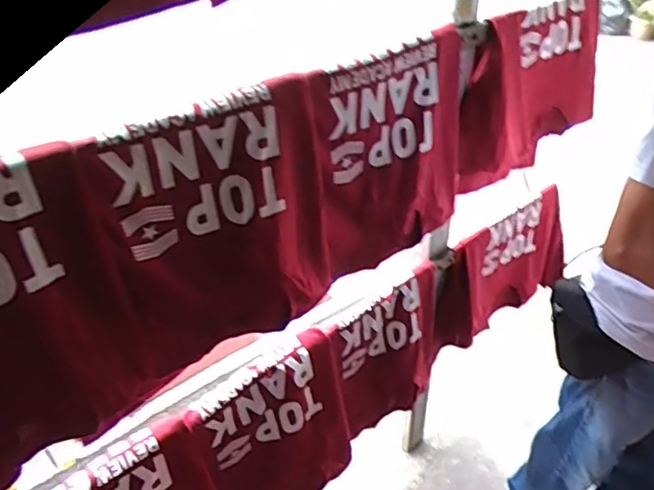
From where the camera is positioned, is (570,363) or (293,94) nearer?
(293,94)

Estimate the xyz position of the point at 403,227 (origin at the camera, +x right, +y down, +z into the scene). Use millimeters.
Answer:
(139, -32, 1043)

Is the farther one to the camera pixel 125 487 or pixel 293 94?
pixel 125 487

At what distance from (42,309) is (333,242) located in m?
0.475

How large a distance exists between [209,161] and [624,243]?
0.569m

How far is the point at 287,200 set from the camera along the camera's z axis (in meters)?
0.821

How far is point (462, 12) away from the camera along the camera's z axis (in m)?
1.022

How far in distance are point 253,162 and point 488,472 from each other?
50.36 inches

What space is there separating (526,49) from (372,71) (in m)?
0.458

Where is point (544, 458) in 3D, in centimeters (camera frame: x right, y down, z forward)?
(49.1, 48.3, 129.4)

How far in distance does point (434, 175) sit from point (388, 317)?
343 mm

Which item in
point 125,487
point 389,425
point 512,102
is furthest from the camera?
point 389,425

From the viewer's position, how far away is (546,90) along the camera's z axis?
48.81 inches

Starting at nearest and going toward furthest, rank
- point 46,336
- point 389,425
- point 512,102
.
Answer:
point 46,336 → point 512,102 → point 389,425

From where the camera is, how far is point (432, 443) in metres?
1.696

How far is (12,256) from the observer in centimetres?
58.8

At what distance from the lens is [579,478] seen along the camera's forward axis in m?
1.165

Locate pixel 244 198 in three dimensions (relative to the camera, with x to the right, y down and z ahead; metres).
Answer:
(-0.111, -0.063, 0.775)

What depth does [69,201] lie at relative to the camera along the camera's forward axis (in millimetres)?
618

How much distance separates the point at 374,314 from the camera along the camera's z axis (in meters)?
1.187

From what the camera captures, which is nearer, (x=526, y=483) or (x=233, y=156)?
(x=233, y=156)

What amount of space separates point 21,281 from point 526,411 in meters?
1.538

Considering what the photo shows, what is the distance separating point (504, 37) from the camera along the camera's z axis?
3.500 ft
